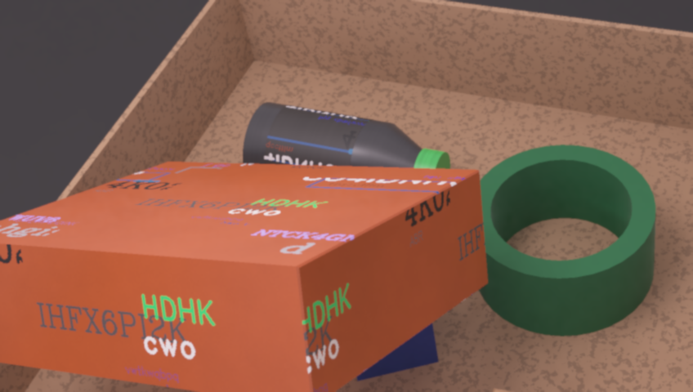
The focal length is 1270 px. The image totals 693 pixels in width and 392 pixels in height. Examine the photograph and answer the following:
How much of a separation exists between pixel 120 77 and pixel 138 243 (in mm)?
398

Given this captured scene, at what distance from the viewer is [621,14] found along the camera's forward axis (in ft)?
2.890

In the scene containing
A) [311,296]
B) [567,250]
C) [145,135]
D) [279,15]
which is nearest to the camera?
[311,296]

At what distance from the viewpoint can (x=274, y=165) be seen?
0.674 meters

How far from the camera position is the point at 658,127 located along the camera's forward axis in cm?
79.1

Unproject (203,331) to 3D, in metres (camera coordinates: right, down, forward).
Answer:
(-0.058, 0.055, 0.514)

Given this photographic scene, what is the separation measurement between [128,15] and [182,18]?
0.045 metres

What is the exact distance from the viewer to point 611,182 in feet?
2.318

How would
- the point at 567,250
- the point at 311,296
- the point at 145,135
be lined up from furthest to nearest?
1. the point at 145,135
2. the point at 567,250
3. the point at 311,296

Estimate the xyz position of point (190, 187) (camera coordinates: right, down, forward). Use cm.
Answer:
(-7.9, -0.4, 64.1)

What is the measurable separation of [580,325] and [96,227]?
26.7 centimetres

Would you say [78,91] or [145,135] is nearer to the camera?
[145,135]

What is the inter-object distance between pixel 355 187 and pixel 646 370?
0.190 m

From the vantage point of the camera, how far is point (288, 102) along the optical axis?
862mm

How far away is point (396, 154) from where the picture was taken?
74.4 centimetres

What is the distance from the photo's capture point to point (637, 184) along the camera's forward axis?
0.693 meters

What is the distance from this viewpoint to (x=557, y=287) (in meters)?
0.660

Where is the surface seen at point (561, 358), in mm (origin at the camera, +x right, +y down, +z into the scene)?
(115, 87, 678)

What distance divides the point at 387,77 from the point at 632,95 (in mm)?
167

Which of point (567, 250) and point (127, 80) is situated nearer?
point (567, 250)

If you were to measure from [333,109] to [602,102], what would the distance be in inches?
7.01

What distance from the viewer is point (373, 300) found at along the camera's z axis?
531 millimetres

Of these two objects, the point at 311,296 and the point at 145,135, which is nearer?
the point at 311,296
